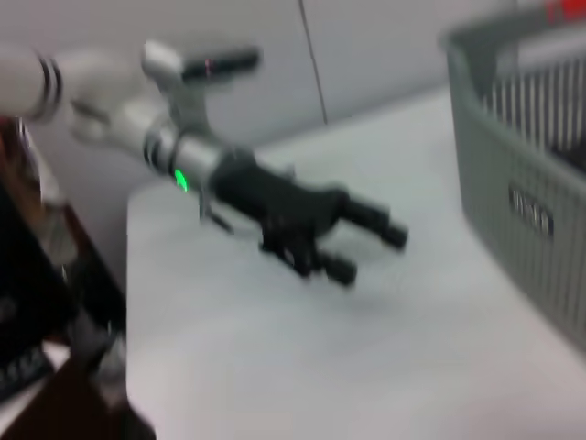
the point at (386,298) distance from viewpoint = 49.7 centimeters
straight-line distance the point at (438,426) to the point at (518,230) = 16.3 centimeters
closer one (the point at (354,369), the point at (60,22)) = The point at (354,369)
